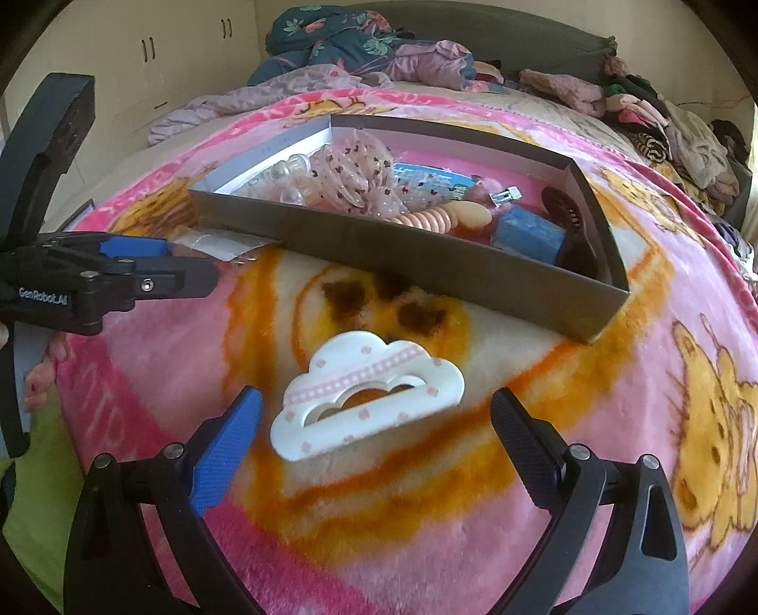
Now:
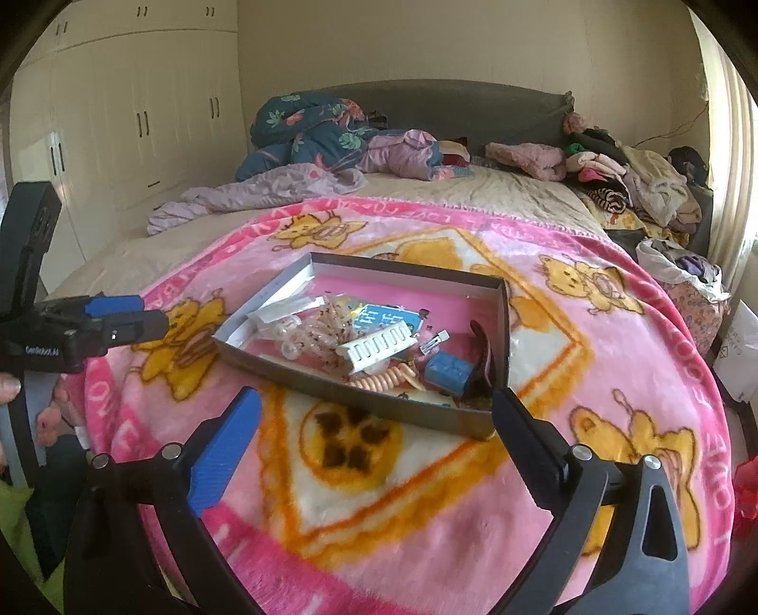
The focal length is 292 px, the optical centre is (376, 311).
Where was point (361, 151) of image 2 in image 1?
[387, 58]
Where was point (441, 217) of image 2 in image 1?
[480, 112]
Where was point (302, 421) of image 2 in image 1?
[300, 293]
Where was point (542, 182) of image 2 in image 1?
[580, 114]
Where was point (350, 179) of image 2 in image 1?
[375, 80]
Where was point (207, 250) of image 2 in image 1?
[208, 138]
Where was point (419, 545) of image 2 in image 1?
[497, 523]
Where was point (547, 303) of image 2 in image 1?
[615, 202]
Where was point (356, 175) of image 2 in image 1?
[381, 78]
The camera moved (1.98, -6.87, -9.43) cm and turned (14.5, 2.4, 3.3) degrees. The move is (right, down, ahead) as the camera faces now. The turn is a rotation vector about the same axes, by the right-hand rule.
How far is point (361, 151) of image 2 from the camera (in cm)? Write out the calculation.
In image 1: (387, 58)
Lens distortion: too large to triangulate
Depth ≈ 122.4 cm
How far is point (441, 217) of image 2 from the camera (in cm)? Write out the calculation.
In image 1: (480, 112)
Lens distortion: too large to triangulate
Depth ≈ 68.2 cm
